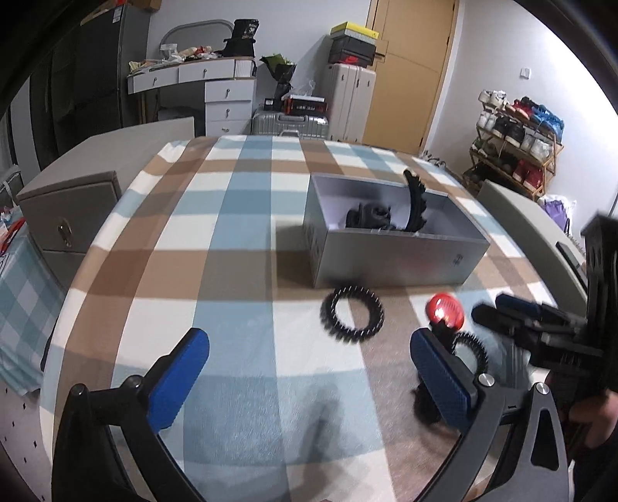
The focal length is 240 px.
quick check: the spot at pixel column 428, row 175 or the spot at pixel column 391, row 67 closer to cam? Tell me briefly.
That would be the spot at pixel column 428, row 175.
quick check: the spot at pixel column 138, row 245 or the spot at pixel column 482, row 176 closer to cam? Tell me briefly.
That would be the spot at pixel column 138, row 245.
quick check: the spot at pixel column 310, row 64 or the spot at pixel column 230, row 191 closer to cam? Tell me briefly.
That would be the spot at pixel column 230, row 191.
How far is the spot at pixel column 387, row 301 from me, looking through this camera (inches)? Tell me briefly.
I'd say 8.1 inches.
